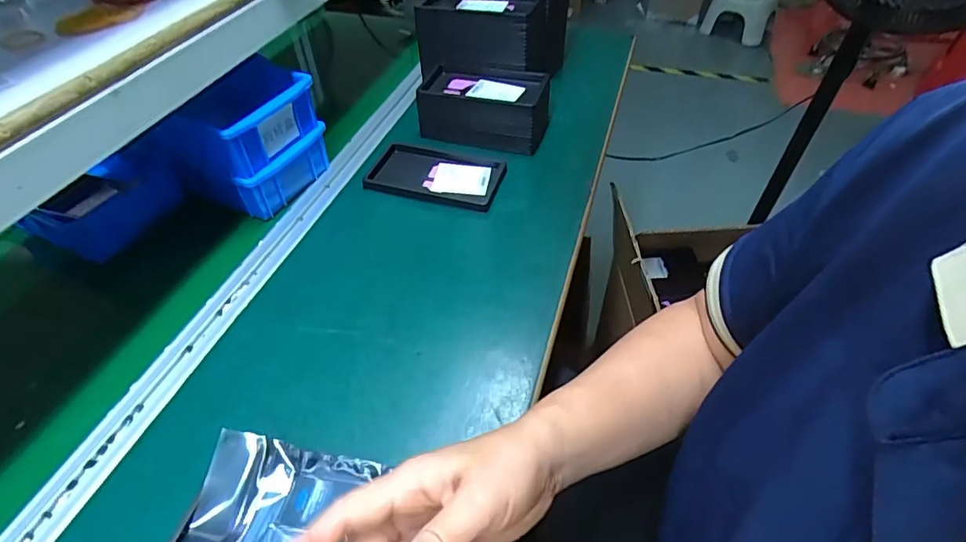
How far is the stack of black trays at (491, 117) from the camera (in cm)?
68.9
